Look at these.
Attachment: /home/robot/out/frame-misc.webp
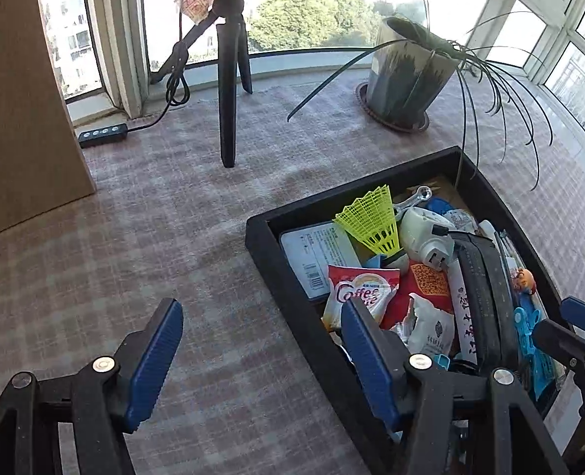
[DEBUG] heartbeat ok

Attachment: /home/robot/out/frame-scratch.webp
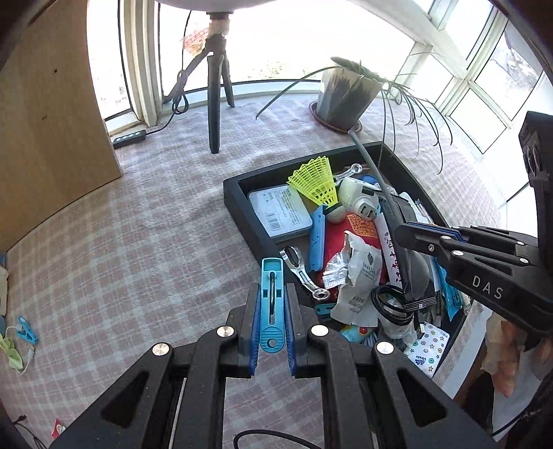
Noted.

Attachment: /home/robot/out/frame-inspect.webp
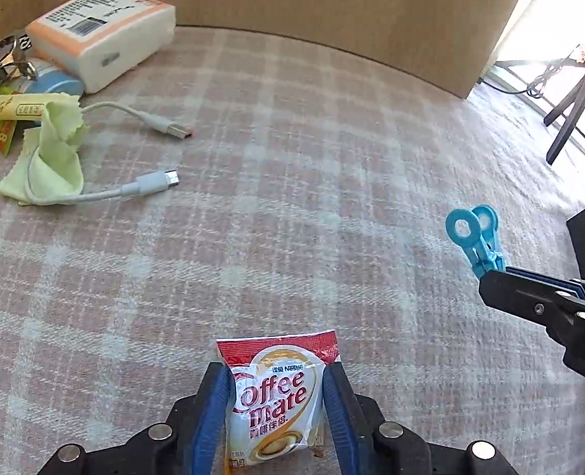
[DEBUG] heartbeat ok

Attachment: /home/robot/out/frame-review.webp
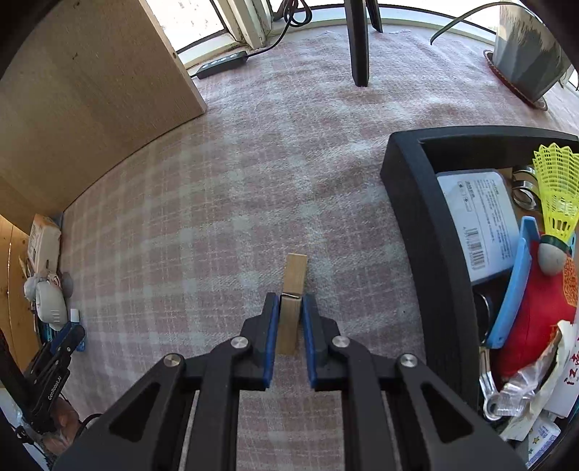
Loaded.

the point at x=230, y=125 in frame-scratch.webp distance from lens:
0.344 meters.
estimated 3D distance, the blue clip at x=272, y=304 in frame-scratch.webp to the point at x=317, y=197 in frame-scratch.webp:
0.174 meters.
